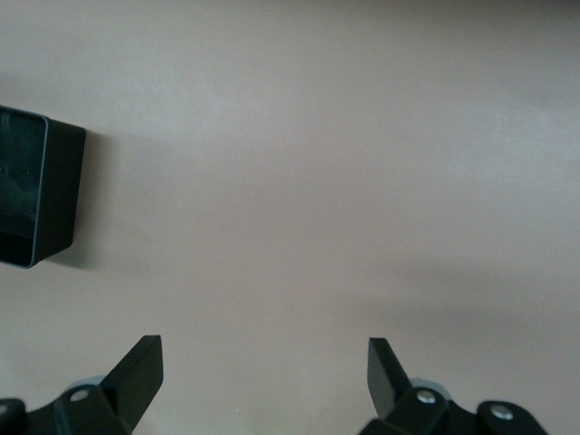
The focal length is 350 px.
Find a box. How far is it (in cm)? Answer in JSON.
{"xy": [27, 177], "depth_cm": 62.8}
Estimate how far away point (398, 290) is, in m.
0.606
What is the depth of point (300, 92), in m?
0.574
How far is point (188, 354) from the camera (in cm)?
65.4
